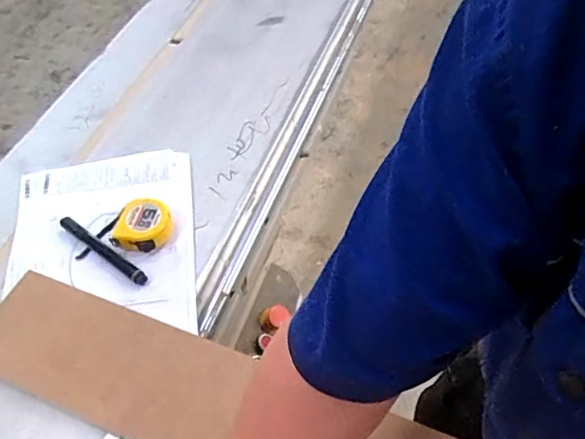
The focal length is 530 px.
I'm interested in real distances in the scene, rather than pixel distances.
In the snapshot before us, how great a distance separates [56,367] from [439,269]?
43.1cm

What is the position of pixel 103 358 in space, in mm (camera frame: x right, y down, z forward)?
(-195, 143, 525)

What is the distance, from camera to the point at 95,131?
782 mm

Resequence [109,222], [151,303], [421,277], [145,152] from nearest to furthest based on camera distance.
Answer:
[421,277]
[151,303]
[109,222]
[145,152]

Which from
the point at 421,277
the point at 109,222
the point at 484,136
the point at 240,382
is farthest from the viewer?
the point at 109,222

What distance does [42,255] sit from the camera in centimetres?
64.0

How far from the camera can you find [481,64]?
0.207 m

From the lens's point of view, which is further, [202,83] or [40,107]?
[40,107]

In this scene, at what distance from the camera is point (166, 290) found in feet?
1.972

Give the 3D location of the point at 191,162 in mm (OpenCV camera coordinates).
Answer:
(-142, -80, 733)

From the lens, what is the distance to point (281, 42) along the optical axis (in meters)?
0.939

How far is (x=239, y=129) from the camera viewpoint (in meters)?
0.772

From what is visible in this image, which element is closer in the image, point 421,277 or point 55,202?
point 421,277

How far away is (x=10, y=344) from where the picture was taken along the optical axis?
0.539 meters

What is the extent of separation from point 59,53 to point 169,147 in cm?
198.3

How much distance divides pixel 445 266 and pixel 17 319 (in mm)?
492

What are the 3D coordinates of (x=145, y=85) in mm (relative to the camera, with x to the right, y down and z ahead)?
(-233, -211, 832)

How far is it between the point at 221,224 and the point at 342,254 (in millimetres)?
385

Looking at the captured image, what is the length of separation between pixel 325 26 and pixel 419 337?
0.841 metres

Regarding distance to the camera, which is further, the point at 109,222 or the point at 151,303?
the point at 109,222

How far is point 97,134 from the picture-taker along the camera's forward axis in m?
0.777

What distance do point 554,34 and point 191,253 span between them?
502mm

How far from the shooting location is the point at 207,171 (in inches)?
28.40
